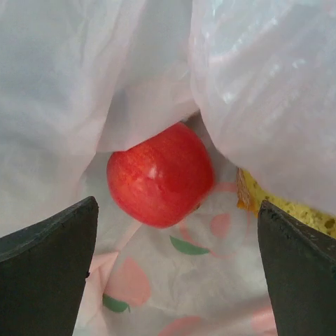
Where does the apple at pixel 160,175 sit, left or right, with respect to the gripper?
Left, as far as I can tell.
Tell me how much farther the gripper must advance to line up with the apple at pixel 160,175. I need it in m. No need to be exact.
0.04 m in the pointing direction.
